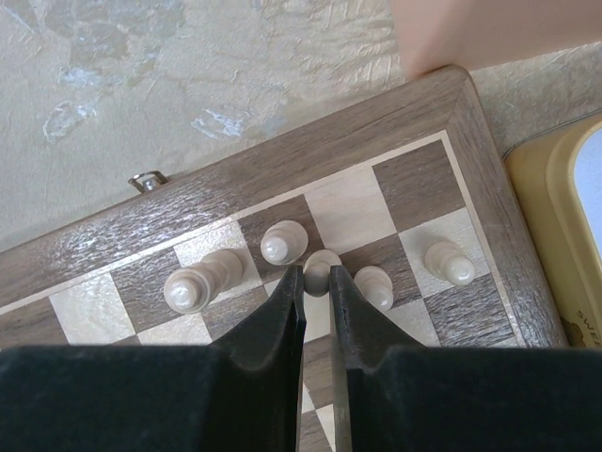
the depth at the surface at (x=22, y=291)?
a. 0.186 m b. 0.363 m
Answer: a
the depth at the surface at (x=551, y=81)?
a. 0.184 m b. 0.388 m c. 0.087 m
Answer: a
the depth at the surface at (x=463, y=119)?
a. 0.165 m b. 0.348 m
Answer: a
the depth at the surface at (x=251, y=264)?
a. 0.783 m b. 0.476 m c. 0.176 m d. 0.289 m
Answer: c
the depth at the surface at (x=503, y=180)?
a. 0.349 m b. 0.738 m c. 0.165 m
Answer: c
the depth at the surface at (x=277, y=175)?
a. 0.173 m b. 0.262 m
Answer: a
